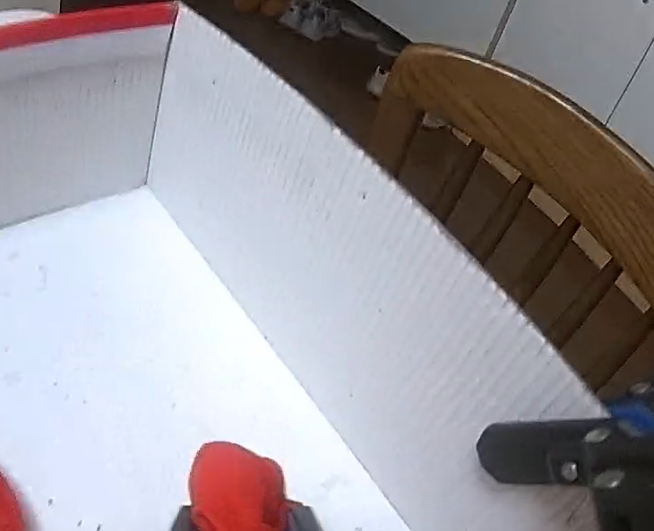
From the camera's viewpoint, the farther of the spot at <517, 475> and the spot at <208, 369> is the spot at <208, 369>.
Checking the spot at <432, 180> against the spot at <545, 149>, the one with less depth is the spot at <545, 149>.
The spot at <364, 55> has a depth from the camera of 234.0 centimetres.
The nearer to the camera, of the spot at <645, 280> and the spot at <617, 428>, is the spot at <617, 428>.
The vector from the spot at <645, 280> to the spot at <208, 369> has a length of 38.6 centimetres.
